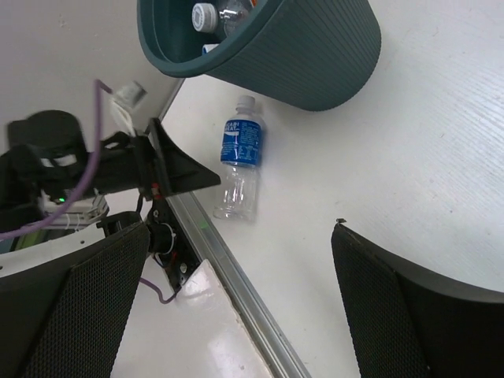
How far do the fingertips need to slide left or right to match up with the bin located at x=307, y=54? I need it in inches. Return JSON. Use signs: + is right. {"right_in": 2.4}
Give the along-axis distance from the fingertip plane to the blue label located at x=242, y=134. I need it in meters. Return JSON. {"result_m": 0.301}
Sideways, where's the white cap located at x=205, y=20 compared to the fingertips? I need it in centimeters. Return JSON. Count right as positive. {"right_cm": -5.0}
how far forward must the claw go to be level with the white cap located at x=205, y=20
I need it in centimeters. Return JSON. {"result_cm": 30.1}
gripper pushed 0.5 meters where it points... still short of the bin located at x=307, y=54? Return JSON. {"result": false}
